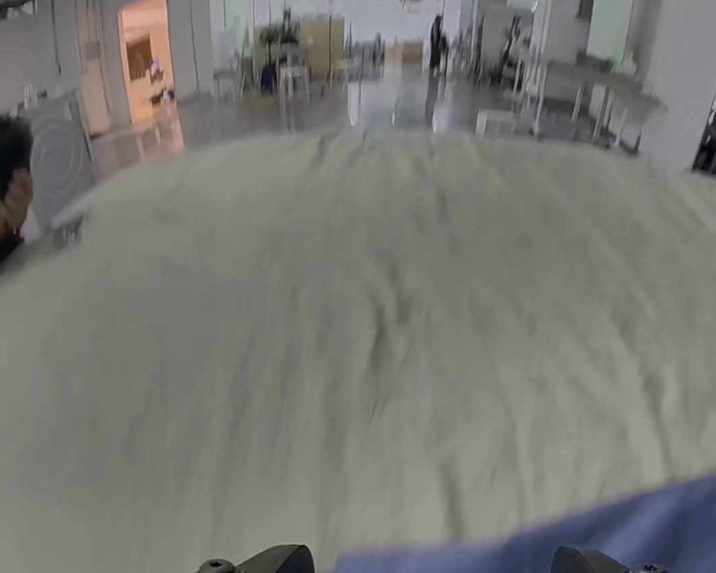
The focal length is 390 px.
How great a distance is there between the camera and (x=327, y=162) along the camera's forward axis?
0.74 meters

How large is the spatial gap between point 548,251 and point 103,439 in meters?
0.49

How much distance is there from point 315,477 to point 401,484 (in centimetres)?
5.4

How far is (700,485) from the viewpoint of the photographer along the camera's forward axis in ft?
0.52

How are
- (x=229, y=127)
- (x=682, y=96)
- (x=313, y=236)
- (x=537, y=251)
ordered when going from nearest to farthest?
(x=537, y=251) → (x=313, y=236) → (x=682, y=96) → (x=229, y=127)

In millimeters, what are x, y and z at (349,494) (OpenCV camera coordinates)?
(-9, 122, 208)

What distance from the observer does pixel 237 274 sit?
42.4 cm

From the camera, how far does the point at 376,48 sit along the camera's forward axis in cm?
597.9

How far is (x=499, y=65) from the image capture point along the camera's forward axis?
5.76 m

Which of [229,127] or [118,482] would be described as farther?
[229,127]

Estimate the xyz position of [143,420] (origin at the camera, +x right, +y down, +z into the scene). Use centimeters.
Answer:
(-17.4, 9.4, 27.0)

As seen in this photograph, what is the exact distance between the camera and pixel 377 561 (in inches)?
6.57

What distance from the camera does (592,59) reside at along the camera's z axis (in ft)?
9.24

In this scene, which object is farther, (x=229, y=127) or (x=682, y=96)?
(x=229, y=127)

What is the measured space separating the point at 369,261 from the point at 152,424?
0.27 metres

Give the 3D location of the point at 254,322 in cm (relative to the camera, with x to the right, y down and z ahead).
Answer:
(-9.5, 3.0, 35.2)

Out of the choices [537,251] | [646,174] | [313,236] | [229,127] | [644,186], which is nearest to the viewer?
[537,251]

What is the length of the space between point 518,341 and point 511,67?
274.26 inches

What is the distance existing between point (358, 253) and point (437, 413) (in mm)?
230

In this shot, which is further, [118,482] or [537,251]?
[537,251]

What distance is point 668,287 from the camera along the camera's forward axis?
1.218ft

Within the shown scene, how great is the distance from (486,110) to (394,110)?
1019 millimetres

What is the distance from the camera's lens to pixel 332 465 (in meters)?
0.23
